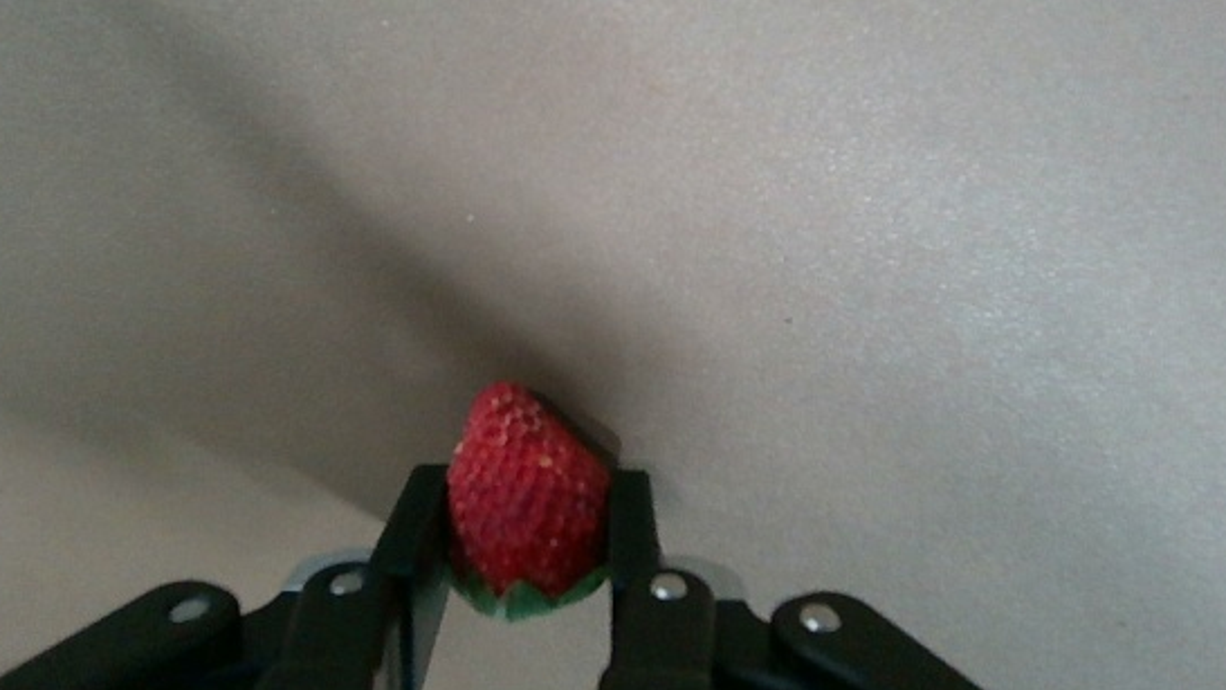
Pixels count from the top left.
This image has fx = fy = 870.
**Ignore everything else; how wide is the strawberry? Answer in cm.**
2.8 centimeters

